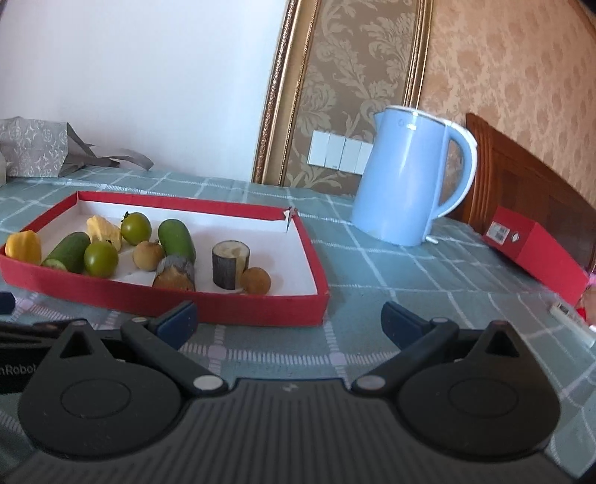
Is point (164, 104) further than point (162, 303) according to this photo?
Yes

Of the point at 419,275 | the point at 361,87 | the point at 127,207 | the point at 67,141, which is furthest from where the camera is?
the point at 361,87

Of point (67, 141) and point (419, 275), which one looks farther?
point (67, 141)

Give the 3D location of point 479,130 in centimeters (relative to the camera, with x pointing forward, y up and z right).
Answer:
(70.7, 34.9, 62.7)

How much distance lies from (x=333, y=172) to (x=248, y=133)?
10.35 inches

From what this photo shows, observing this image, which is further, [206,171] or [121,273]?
[206,171]

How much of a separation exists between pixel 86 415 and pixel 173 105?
0.81m

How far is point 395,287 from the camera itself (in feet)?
1.04

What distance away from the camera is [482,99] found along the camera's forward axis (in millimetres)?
720

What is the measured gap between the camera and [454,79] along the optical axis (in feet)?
2.25

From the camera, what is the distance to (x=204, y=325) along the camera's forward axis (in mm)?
204

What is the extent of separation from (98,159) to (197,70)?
361 mm

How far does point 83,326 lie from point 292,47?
2.310 feet

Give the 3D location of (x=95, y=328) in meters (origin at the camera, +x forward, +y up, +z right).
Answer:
(0.166, -0.070, -0.147)

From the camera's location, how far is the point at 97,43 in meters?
0.54

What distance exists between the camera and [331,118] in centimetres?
66.3

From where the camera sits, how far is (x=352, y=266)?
0.35m

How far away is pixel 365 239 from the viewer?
1.459 ft

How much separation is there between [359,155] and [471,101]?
50.4 cm

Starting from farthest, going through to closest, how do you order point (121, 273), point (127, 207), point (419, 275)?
point (419, 275) > point (127, 207) > point (121, 273)

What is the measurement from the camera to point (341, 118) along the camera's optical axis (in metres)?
0.67

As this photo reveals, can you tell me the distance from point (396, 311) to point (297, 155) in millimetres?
624

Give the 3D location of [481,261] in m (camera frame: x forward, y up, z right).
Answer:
(0.460, -0.050, 0.387)
